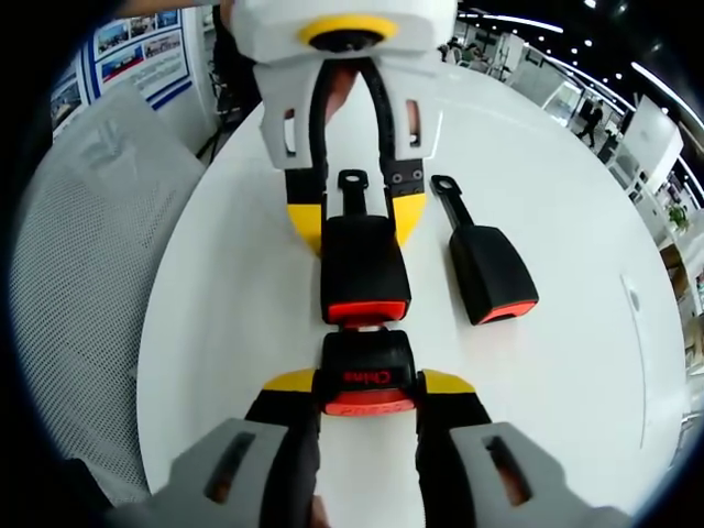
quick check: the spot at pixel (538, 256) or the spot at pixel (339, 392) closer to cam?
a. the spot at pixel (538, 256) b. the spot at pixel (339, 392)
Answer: b. the spot at pixel (339, 392)
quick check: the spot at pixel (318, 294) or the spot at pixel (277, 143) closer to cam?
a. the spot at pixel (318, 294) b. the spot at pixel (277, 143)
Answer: b. the spot at pixel (277, 143)
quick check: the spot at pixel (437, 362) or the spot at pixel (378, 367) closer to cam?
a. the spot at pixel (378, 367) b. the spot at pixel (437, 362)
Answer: a. the spot at pixel (378, 367)
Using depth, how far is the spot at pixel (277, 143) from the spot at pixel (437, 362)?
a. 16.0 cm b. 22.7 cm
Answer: a. 16.0 cm
